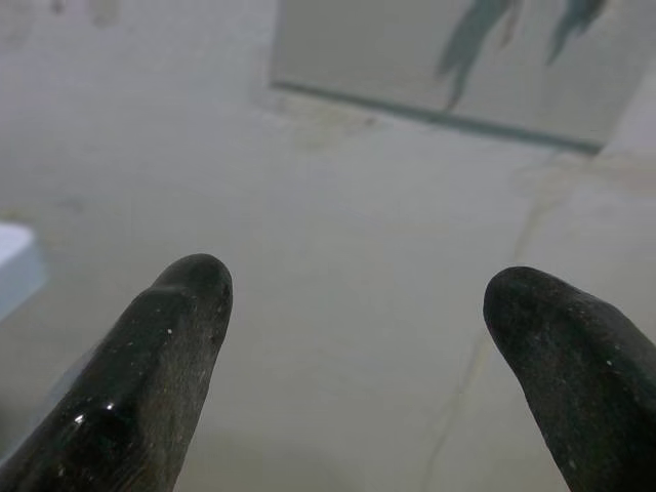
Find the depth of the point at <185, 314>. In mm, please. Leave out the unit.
73
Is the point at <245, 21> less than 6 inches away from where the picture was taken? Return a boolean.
False
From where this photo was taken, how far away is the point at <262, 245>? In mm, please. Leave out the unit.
432
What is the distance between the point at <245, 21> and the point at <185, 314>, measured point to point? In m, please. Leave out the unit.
0.322
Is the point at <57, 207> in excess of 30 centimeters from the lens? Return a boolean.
True
